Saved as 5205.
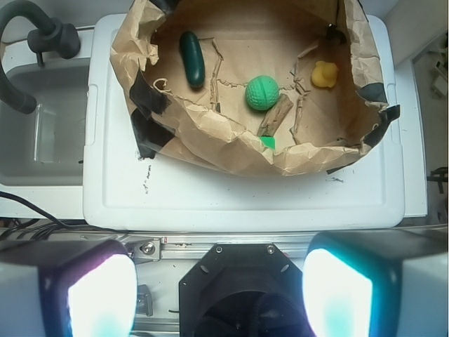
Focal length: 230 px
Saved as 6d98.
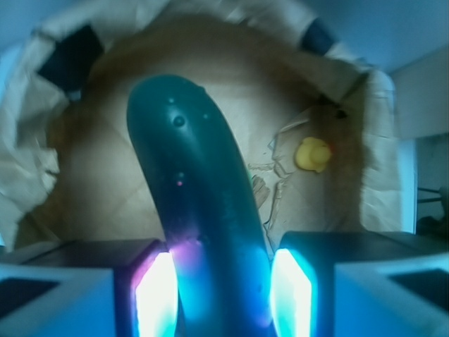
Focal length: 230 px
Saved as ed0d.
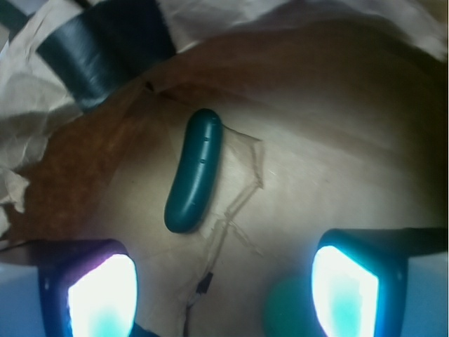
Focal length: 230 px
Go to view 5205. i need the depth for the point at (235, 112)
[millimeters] 291 millimeters
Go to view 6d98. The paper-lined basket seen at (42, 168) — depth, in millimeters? 107 millimeters
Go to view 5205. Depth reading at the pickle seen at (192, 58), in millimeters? 279 millimeters
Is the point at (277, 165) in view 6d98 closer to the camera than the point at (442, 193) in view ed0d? Nope
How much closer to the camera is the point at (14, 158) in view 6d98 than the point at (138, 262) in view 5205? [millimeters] 183 millimeters
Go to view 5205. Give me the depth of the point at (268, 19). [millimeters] 290 millimeters
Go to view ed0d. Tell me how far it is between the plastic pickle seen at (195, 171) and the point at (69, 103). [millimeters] 74 millimeters
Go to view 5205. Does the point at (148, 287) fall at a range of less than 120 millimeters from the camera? Nope
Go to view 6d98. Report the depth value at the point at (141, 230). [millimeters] 206 millimeters
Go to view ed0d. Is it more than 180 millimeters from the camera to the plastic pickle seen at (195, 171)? Nope
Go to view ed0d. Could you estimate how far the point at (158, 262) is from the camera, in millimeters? 144 millimeters
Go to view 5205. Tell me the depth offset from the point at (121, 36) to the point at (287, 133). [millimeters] 91 millimeters
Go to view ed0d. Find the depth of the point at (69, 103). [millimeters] 66 millimeters
